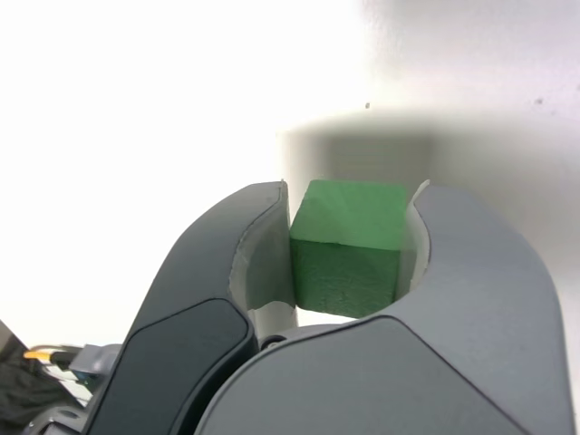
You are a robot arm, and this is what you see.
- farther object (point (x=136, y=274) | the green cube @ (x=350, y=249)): point (x=136, y=274)
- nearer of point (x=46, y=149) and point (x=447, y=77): point (x=447, y=77)
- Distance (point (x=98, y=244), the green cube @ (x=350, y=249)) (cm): 23.6
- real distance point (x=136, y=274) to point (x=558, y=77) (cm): 29.6
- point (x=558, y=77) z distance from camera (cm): 14.2
